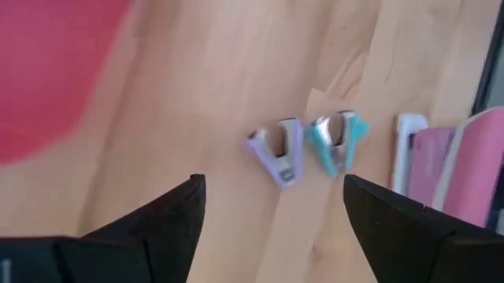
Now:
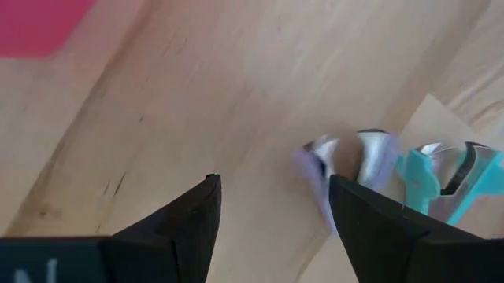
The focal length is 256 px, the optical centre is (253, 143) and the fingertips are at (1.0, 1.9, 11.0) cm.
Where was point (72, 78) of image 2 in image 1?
[91, 140]
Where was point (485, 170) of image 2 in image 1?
[354, 125]
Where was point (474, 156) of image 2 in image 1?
[345, 119]
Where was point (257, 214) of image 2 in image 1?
[232, 186]
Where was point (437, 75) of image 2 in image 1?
[313, 76]
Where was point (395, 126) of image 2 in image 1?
[299, 112]
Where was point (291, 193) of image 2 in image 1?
[249, 167]
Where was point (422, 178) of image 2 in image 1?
[321, 140]
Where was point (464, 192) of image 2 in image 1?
[349, 141]
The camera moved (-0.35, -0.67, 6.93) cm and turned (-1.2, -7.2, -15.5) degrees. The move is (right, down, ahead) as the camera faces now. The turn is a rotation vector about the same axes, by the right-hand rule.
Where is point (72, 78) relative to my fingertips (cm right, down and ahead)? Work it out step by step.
Match in image 1: (91, 140)
Lens distortion: small
Without the rotation = (91, 140) rotated by (1.2, 7.2, 15.5) degrees = (139, 99)
Disparity in x = 139 - 72 = 67 px
Pixels from centre = 139 - 253 = -114 px
Depth = (focal length × move right - pixels from centre × move ahead) / disparity = (256 × (-0.35) - (-114) × 6.93) / 67 = (-89.6 - (-790.02)) / 67 = 700.42 / 67 = 10.5 cm
Right of the camera ≈ -7.6 cm
Down from the camera ≈ -2.7 cm
Offset = (right, down, depth) - fingertips = (-7.6, -2.7, 10.5) - (1.0, 1.9, 11.0) = (-8.6, -4.6, -0.5) cm
Between the fingers? no
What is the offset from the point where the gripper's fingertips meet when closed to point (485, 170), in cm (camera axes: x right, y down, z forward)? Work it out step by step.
Match in image 1: (354, 125)
Lens distortion: small
Without the rotation = (354, 125) rotated by (1.2, 7.2, 15.5) degrees = (395, 152)
Disparity in x = 395 - 485 = -90 px
Pixels from centre = 395 - 253 = 142 px
Depth = (focal length × move right - pixels from centre × move ahead) / disparity = (256 × (-0.35) - 142 × 6.93) / (-90) = (-89.6 - 984.06) / (-90) = -1073.66 / (-90) = 11.9 cm
Right of the camera = (x - centre x) × depth / focal length = (485 - 253) × 11.9 / 256 = 10.8 cm
Down from the camera = (y - centre y) × depth / focal length = (170 - 143) × 11.9 / 256 = 1.3 cm
Offset = (right, down, depth) - fingertips = (10.8, 1.3, 11.9) - (1.0, 1.9, 11.0) = (9.8, -0.6, 0.9) cm
Between the fingers? no
